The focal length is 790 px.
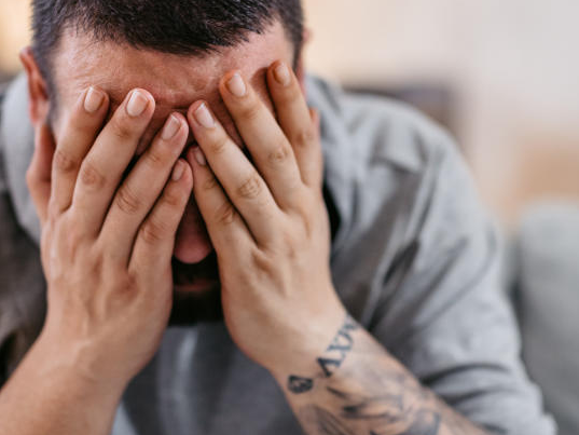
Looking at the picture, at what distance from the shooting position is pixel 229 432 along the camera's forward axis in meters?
0.83

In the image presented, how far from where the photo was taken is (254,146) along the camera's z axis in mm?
665

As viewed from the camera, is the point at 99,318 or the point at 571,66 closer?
the point at 99,318

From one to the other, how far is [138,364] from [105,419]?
0.05 metres

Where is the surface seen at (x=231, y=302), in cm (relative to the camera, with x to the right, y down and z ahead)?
(-5, 8, 72)

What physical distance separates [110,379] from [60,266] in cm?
11

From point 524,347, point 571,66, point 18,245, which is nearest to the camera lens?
point 18,245

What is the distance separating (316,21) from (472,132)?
28.5 inches

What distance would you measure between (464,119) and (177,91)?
7.24ft

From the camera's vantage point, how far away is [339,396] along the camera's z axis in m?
0.72

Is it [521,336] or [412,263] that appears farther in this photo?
[521,336]

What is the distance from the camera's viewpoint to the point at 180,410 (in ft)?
2.69

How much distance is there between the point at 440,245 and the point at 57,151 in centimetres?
40

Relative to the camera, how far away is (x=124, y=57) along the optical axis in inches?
24.6

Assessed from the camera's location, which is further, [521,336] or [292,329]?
[521,336]

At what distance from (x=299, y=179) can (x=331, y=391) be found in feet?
0.63

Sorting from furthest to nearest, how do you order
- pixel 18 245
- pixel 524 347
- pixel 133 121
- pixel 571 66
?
pixel 571 66
pixel 524 347
pixel 18 245
pixel 133 121

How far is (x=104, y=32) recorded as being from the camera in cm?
63

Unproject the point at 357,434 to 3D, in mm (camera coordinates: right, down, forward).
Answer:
(62, 196, 725)

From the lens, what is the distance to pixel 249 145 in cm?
66

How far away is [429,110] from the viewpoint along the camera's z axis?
2.49 m

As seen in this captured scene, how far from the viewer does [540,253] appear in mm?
1067

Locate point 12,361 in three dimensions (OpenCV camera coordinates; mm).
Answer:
(-271, 140, 790)
